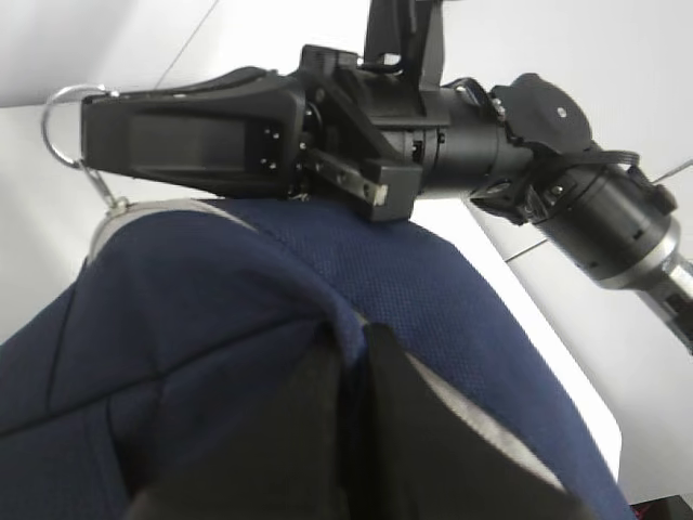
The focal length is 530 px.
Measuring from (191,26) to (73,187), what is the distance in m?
0.149

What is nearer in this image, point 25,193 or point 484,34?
point 25,193

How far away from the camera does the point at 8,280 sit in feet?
0.972

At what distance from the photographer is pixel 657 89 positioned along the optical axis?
62.5cm

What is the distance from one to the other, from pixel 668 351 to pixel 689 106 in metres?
0.297

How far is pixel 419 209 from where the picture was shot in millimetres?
684

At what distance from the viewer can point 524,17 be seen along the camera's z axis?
0.667 metres

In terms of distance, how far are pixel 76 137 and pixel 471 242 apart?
0.515 metres

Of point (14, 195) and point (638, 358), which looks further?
point (638, 358)

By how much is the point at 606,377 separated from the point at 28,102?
720 millimetres

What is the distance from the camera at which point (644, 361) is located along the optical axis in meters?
0.689

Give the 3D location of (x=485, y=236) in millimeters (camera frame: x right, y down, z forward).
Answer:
(203, -8, 777)

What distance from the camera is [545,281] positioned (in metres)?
0.737

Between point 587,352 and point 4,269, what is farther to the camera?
point 587,352

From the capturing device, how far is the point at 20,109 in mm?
362

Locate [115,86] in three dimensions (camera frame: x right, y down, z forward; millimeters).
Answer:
(-176, -119, 410)

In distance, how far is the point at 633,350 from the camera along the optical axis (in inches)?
27.25

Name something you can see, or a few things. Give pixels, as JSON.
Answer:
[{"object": "ring", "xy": [56, 117]}]
